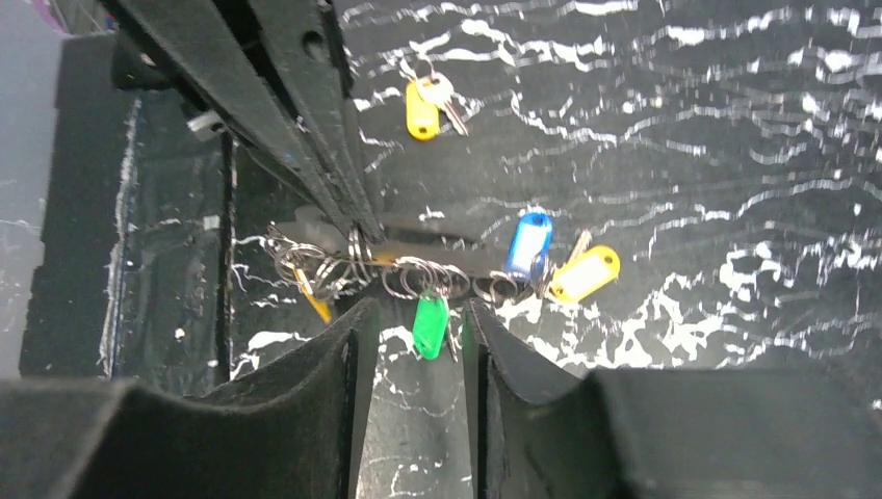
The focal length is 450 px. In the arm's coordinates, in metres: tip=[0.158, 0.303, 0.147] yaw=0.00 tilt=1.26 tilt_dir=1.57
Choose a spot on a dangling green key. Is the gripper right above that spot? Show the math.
Dangling green key: pixel (429, 324)
Where the gripper would land: (430, 364)
Gap right in the picture ≈ 0.000 m
Gap up in the picture ≈ 0.020 m
Picture right, in the arm's axes = (cos(yaw), sin(yaw)) = (cos(0.00), sin(0.00)) = (1.000, 0.000)
Picture up, in the arm's axes = (-sin(yaw), cos(yaw)) = (0.000, 1.000)
Move = gap right × picture right + gap up × picture up = 0.000 × (1.000, 0.000) + 0.020 × (0.000, 1.000) = (0.000, 0.020) m
Target = tip + move = (0.158, 0.303) + (0.000, 0.020) = (0.158, 0.323) m
Distance to move = √(0.000² + 0.020²) = 0.02000 m
Lined up (within 0.02 m)? 0.02000 ≥ 0.02, so no
